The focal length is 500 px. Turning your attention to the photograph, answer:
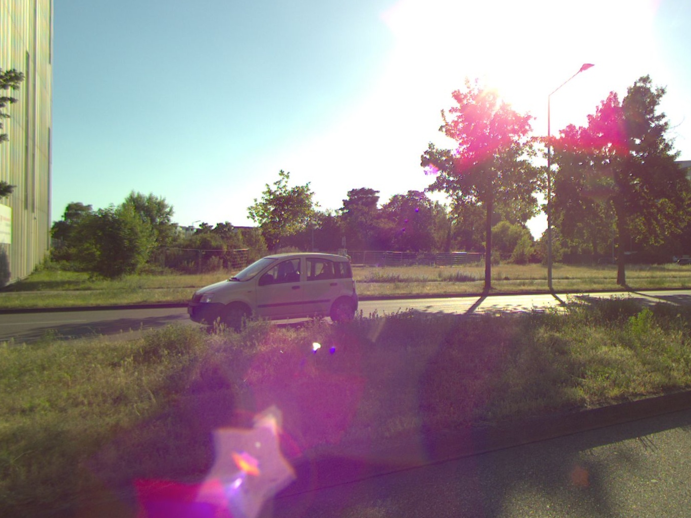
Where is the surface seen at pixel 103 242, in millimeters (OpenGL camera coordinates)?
(-12248, 858, -26585)

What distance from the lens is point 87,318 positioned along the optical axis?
12.2 metres

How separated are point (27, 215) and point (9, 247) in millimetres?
5265

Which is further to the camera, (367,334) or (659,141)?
(659,141)

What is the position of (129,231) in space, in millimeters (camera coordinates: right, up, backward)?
(-11520, 1408, -27818)

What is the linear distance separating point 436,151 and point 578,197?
8.88m

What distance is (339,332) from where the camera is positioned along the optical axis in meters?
6.70

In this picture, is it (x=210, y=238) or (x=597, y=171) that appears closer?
(x=597, y=171)

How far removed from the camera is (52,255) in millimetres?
37113

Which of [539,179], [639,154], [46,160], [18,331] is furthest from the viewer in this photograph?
[46,160]

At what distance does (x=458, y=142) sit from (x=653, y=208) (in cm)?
1262

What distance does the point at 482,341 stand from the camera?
685 centimetres

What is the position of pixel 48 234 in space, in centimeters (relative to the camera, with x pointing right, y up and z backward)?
(-2121, 175, -3784)

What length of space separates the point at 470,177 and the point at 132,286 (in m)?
14.0

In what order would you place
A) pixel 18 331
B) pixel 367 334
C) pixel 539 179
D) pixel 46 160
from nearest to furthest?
1. pixel 367 334
2. pixel 18 331
3. pixel 539 179
4. pixel 46 160

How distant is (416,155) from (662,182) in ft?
43.2

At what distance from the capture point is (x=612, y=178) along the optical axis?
26071mm

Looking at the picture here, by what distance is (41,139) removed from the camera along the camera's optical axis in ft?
113

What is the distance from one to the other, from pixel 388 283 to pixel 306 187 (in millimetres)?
8480

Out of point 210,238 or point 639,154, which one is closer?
point 639,154

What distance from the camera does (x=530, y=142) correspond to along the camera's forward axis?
66.5ft

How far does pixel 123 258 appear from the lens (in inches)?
1047

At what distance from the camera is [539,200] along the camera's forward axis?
26110mm
